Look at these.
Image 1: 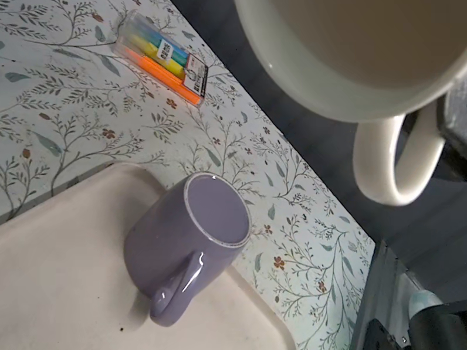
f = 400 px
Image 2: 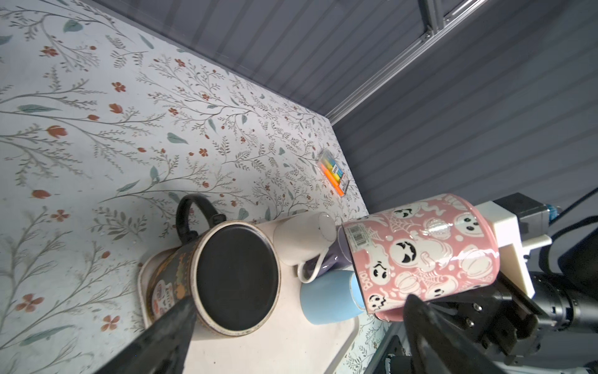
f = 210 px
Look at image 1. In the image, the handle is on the right.
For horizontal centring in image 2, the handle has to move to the right.
